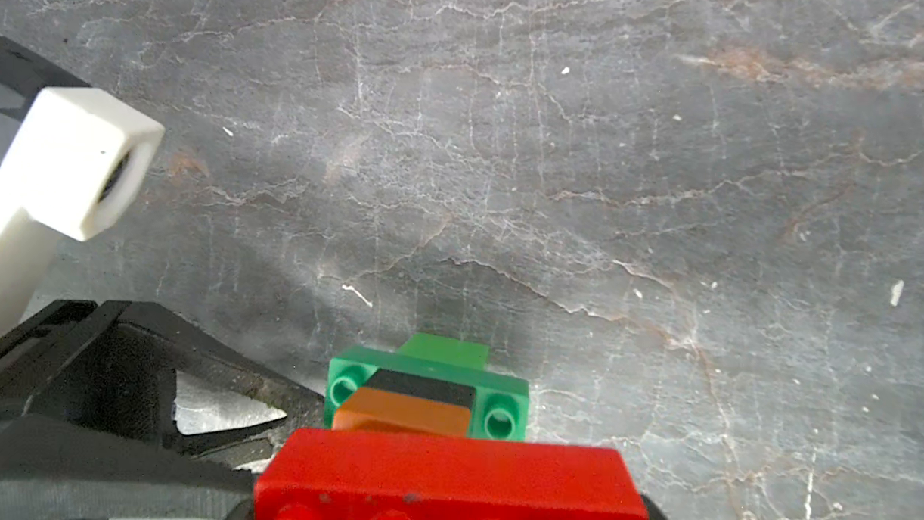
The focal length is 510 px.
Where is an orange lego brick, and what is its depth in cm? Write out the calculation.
Position in the image: (383, 412)
Edge pixels: (339, 407), (471, 415)
Size in the image = √((471 - 339)² + (415 - 407)²) = 132 px
Physical size ≈ 3.4 cm
Distance from the camera = focal length × physical size / size in the image = 510 × 3.4 / 132 = 13.1 cm
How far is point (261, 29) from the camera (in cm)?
22.8
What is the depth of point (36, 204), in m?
0.12
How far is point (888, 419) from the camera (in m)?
0.19
